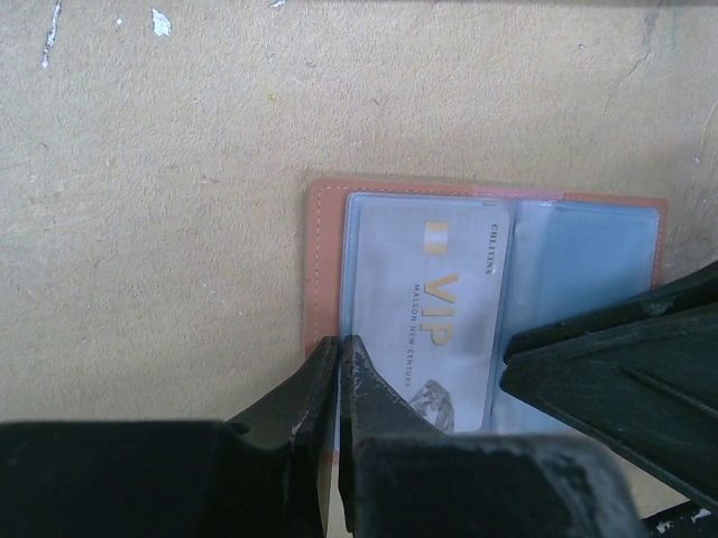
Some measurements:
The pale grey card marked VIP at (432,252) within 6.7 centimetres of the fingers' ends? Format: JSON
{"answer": true}
